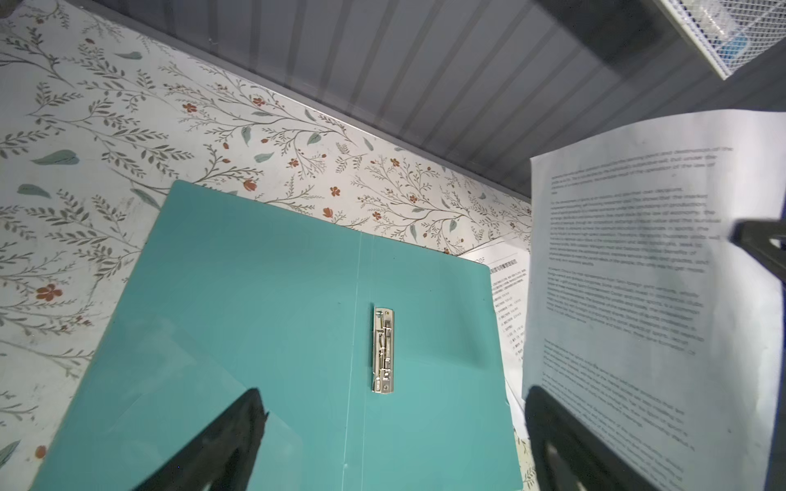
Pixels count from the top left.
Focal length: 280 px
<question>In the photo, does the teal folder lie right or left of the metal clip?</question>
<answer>left</answer>
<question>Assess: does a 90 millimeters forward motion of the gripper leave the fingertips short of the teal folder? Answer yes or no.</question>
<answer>yes</answer>
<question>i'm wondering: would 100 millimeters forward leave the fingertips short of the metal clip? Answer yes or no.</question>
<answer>yes</answer>
